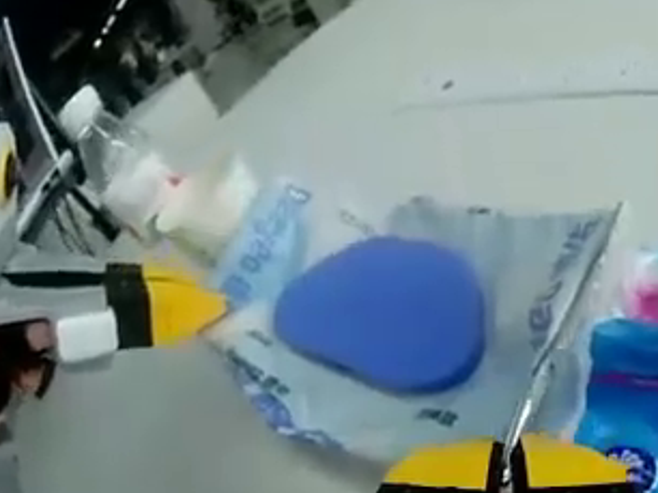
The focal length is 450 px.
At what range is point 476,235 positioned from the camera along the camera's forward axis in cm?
18.3

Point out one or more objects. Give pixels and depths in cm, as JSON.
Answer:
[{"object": "packet", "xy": [525, 265], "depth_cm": 15.1}]

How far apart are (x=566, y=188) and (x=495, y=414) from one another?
0.424 feet

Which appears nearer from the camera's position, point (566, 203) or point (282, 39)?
point (566, 203)

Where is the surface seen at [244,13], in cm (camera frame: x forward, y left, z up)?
(479.2, 118.3, 259.6)

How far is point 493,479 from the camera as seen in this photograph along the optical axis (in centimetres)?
8.2

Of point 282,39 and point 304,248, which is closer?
point 304,248

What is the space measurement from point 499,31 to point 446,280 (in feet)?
1.039

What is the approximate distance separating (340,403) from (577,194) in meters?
0.148

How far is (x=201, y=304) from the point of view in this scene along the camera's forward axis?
0.227 meters

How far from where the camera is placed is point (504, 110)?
281 mm

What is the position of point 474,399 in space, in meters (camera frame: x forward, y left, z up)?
(0.141, -0.046, -0.052)

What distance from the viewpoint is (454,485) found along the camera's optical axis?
0.082 metres

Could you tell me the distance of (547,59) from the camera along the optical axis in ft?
0.972

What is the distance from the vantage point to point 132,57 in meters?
4.685

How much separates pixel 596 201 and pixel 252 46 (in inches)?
204.22

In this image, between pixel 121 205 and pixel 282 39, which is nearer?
pixel 121 205

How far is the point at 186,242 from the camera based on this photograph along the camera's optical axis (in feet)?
0.847
